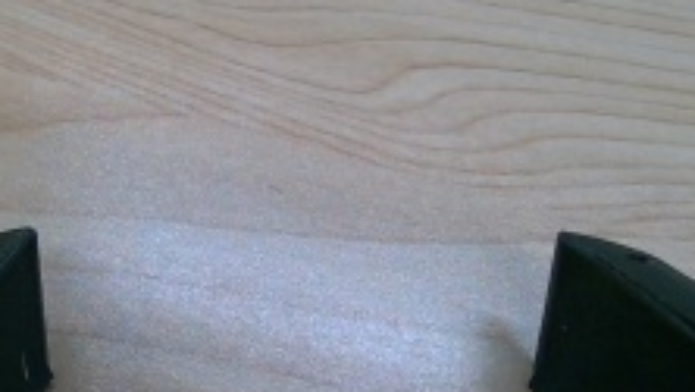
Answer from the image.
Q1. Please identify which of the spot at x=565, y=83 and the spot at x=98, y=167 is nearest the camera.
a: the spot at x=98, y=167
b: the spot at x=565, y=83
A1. a: the spot at x=98, y=167

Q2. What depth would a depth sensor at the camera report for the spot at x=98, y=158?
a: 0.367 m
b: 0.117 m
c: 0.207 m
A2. b: 0.117 m

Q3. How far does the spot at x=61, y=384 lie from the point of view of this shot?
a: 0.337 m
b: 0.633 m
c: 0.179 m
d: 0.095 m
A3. d: 0.095 m

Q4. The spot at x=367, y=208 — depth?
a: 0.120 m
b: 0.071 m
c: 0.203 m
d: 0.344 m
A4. a: 0.120 m

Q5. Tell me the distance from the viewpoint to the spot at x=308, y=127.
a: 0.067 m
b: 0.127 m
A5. b: 0.127 m

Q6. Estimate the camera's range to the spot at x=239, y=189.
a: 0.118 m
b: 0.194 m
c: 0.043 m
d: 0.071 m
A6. a: 0.118 m

